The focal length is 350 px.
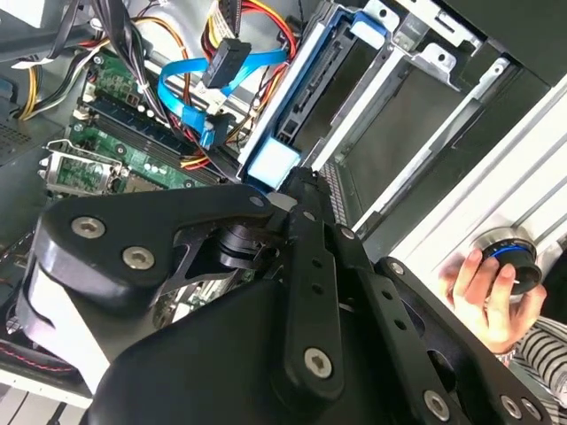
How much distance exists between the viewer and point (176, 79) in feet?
1.06

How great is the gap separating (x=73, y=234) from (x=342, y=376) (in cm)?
5.7

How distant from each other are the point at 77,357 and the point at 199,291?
15.15 inches

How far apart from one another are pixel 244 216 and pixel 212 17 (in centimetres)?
12.3

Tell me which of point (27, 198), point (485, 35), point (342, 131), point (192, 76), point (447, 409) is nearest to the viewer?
point (447, 409)

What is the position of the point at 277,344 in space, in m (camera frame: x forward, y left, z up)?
(0.067, 0.001, -0.026)

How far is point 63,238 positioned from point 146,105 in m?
0.29

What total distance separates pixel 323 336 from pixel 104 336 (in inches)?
1.63

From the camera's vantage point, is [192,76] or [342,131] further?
[192,76]

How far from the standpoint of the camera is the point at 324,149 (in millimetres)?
199

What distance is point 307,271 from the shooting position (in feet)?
0.29

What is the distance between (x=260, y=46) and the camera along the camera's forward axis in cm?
30.9

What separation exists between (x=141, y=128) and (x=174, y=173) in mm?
61

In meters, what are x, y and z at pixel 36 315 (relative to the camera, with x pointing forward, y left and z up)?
(0.075, 0.053, -0.023)

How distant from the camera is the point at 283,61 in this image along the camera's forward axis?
234 mm

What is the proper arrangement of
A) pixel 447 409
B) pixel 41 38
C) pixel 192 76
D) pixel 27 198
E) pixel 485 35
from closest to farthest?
pixel 447 409 → pixel 485 35 → pixel 41 38 → pixel 192 76 → pixel 27 198

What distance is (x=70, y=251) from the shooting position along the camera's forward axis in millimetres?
64

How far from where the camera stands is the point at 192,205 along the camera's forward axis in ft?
0.31

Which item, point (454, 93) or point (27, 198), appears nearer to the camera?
point (454, 93)

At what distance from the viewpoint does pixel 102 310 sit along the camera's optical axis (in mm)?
67

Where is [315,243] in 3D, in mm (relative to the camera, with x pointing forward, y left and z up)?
(103, -10, -10)

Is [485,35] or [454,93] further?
[454,93]

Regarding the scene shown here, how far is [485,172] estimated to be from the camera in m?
0.37
